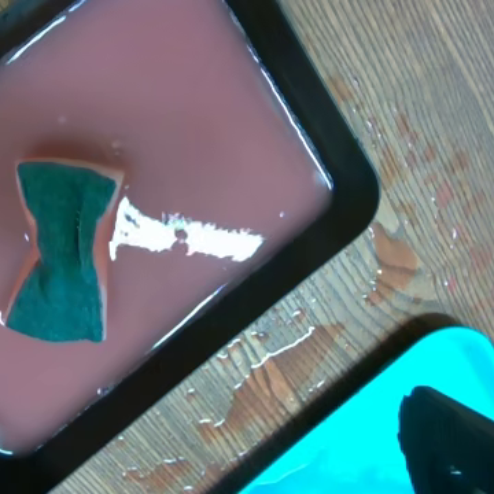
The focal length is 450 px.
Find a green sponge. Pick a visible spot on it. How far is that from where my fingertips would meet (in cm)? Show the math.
Where the fingertips would meet: pixel (180, 406), depth ≈ 9.5 cm
Green sponge: pixel (56, 308), depth ≈ 22.3 cm
Ahead = object depth - fingertip depth = 22.3 - 9.5 = 12.8 cm
Right of the fingertips ≈ -6.3 cm
Down from the fingertips ≈ -0.4 cm
Distance = sqrt(ahead^2 + right^2 + down^2) = sqrt(12.8^2 + (-6.3)^2 + (-0.4)^2) = 14.3 cm
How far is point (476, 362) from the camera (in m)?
0.33
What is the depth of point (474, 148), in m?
0.29
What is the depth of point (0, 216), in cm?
23.0
